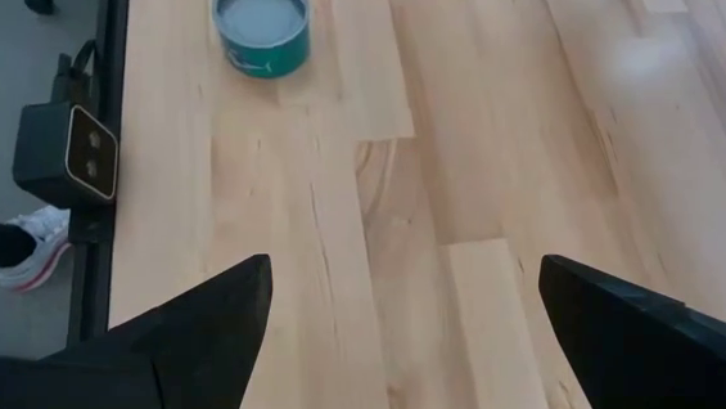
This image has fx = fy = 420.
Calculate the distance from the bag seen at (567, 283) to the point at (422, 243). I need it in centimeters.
Bag not found
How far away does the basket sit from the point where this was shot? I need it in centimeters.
Basket not found
